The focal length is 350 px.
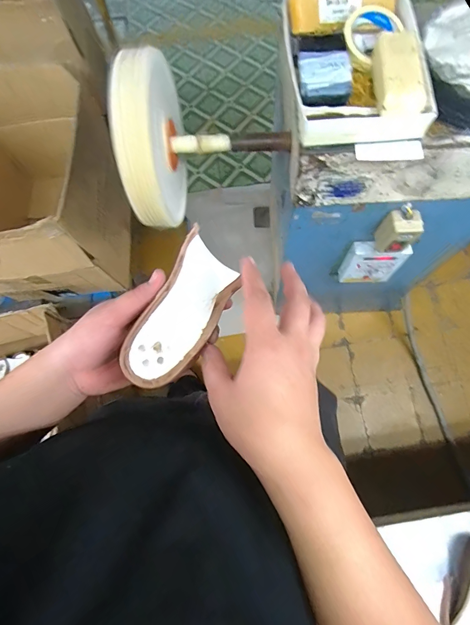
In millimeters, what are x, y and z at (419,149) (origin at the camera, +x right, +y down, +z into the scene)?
(279, -247, 502)

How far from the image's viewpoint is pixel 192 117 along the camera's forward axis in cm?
181.1

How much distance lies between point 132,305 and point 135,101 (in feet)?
1.159

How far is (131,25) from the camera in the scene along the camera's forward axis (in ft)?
6.784

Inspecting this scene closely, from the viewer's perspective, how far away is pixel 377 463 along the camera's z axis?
131.8 cm

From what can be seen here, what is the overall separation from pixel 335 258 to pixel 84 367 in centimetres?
73.0

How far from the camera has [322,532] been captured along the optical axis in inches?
9.75

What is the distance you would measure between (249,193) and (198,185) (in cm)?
28.1

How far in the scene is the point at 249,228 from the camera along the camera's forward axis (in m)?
1.655

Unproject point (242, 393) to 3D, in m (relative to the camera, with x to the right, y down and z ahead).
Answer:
(0.007, 0.067, 0.294)

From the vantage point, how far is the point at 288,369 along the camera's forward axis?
28.4cm

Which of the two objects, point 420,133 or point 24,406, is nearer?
point 24,406

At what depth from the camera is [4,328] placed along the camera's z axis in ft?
3.406

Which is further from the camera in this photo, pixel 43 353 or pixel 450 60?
pixel 450 60

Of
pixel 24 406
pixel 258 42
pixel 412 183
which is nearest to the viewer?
pixel 24 406

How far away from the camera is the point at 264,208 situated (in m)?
1.554

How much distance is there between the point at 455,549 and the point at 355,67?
0.745m

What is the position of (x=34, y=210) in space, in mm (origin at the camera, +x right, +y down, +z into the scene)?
(-660, -339, 1180)

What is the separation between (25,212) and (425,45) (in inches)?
45.79

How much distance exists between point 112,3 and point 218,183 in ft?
4.269

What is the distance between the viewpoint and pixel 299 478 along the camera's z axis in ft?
0.858

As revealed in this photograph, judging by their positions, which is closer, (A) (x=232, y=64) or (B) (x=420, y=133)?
(B) (x=420, y=133)

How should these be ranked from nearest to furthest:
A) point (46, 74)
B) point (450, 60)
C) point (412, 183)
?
point (450, 60), point (412, 183), point (46, 74)
